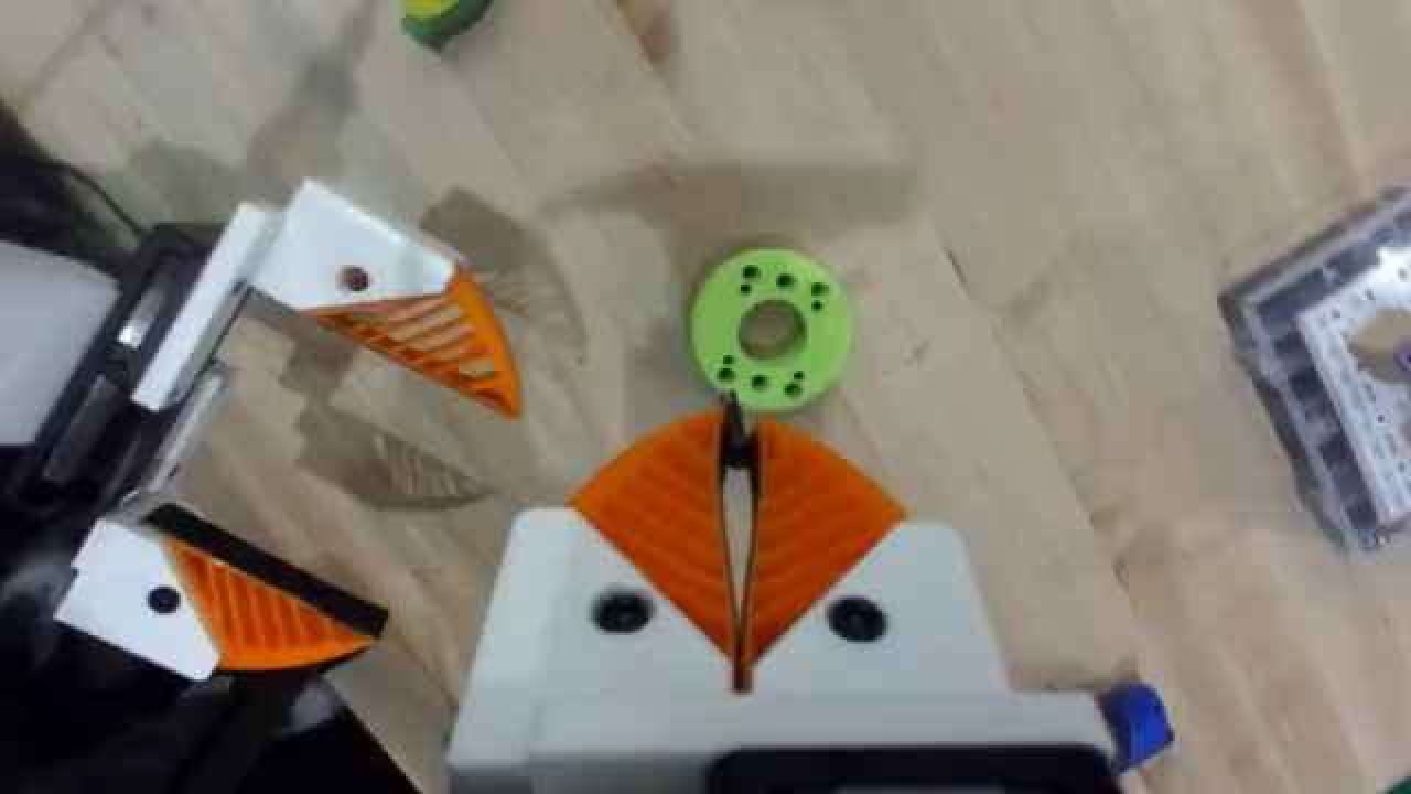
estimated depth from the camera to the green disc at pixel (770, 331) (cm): 45.4
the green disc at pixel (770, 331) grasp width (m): 0.091
